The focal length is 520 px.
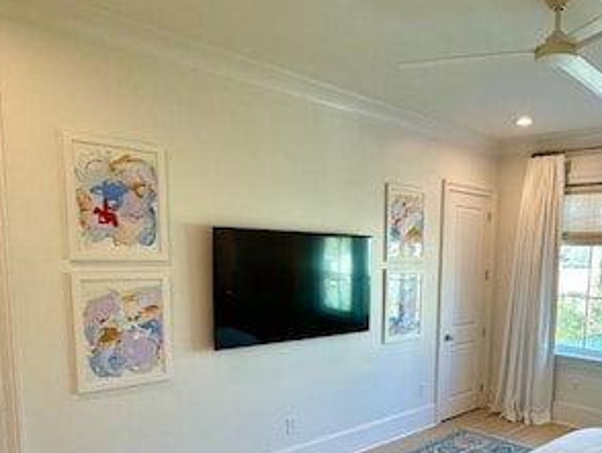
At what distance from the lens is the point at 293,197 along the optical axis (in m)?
3.60

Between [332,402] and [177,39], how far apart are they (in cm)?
246

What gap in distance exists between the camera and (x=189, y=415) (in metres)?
3.09

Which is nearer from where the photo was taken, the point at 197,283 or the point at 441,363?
the point at 197,283

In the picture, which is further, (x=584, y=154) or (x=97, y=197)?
(x=584, y=154)

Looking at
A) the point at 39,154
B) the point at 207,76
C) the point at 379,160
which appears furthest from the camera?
the point at 379,160

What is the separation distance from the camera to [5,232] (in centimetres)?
266

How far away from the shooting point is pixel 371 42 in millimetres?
2930

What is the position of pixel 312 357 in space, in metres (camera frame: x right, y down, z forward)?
(0.10, 0.94, 3.63)

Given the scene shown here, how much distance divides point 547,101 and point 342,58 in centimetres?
154

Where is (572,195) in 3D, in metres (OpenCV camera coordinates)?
(2.48, -0.28, 4.48)

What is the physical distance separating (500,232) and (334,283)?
223 centimetres

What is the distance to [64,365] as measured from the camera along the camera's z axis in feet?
9.04

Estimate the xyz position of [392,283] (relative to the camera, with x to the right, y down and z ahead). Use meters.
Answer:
(0.76, 0.48, 4.13)

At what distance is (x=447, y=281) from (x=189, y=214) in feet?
8.06

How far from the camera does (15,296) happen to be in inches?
105

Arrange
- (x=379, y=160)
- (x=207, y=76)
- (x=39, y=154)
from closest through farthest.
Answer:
(x=39, y=154), (x=207, y=76), (x=379, y=160)

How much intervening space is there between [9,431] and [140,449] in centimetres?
62

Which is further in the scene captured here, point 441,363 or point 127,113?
point 441,363

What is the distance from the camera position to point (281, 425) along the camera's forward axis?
136 inches

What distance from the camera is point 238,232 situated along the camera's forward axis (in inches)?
128

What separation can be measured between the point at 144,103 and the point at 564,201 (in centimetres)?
347

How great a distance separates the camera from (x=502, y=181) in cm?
504
